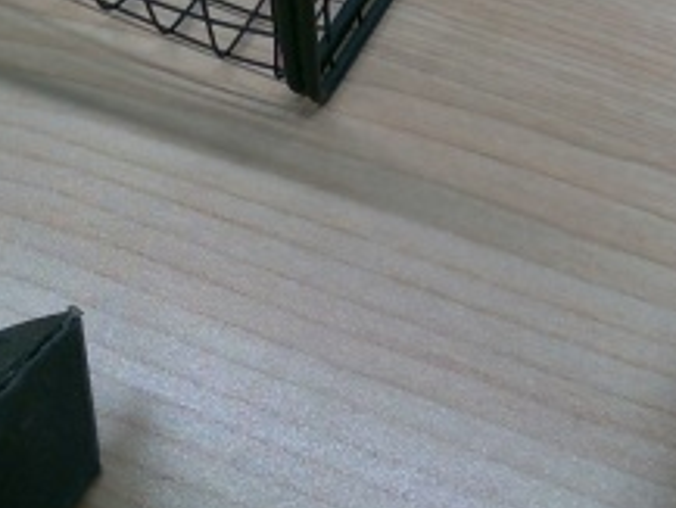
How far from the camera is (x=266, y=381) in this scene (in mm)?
101

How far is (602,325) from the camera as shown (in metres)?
0.10

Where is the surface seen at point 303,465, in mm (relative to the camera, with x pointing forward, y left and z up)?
(95, 5, -30)

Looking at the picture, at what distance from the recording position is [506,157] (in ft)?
0.39

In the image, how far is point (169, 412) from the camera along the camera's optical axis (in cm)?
9.9

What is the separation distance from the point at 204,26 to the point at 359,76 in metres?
0.03

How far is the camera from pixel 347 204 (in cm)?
11.6

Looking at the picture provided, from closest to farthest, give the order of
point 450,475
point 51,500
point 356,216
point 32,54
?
point 51,500, point 450,475, point 356,216, point 32,54

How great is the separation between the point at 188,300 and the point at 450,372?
0.04 metres

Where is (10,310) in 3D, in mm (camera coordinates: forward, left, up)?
(109, 52, -9)

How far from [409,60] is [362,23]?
0.039 ft

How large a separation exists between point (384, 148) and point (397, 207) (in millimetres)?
13

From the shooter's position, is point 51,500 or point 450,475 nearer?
point 51,500

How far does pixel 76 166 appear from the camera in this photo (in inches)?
4.82

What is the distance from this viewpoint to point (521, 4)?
0.456 ft

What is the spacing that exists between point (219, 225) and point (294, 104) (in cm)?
2.9

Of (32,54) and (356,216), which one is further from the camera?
(32,54)

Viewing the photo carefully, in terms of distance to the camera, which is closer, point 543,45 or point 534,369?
point 534,369

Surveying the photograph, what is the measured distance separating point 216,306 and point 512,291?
47mm

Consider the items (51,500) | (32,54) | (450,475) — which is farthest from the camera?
(32,54)

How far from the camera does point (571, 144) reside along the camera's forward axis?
121 mm

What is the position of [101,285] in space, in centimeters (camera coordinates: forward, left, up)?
(11.0, 3.8, -0.5)

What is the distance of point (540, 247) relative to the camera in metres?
0.11
